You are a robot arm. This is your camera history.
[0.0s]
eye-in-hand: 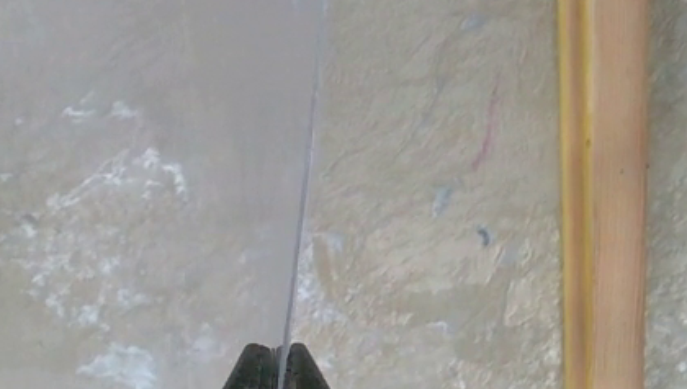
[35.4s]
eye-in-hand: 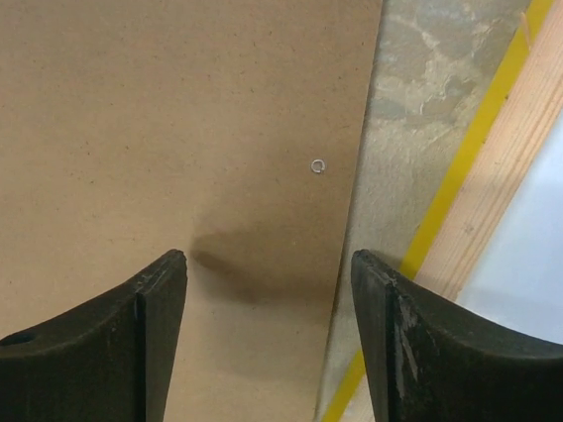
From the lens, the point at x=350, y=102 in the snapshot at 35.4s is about 139 mm away.
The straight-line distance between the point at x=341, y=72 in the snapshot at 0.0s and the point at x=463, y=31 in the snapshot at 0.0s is 38 mm.
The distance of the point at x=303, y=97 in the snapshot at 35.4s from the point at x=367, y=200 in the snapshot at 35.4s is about 41 mm.
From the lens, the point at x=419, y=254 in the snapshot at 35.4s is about 136 mm away.
